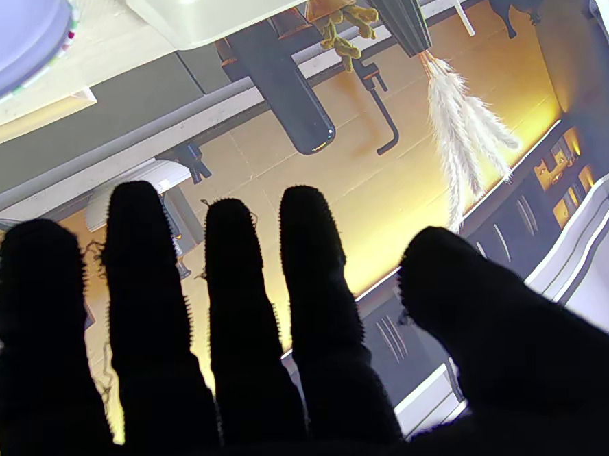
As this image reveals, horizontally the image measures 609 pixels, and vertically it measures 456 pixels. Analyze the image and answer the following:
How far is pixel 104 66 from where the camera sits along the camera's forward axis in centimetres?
41.8

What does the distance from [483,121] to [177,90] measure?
0.624 m

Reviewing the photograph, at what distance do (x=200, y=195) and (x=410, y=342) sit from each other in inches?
17.61

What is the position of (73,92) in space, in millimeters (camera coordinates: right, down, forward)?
(-292, -173, 440)

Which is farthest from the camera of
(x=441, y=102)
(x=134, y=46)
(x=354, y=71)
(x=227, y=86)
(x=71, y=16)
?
(x=441, y=102)

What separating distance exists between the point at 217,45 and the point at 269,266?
0.341 metres

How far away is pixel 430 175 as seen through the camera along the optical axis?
0.724m

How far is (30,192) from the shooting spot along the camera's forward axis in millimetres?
414

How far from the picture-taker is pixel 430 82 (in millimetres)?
754

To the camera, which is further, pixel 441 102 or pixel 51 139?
pixel 441 102

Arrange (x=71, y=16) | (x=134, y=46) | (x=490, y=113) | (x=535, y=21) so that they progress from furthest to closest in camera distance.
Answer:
(x=535, y=21), (x=490, y=113), (x=134, y=46), (x=71, y=16)

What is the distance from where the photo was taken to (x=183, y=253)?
50.3 cm

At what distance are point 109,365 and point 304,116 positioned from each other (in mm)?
463

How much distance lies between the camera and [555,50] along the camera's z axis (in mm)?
980

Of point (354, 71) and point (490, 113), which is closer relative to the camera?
point (354, 71)

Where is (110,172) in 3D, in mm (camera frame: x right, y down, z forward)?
(-253, -73, 458)

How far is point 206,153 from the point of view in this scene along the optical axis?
52.3 cm

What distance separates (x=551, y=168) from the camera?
932 millimetres

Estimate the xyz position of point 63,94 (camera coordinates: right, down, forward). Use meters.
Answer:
(-0.295, -0.165, 0.423)

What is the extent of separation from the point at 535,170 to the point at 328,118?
543mm

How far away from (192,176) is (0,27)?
37.3 cm

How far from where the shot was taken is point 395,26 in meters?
0.730

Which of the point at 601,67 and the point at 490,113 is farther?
the point at 601,67
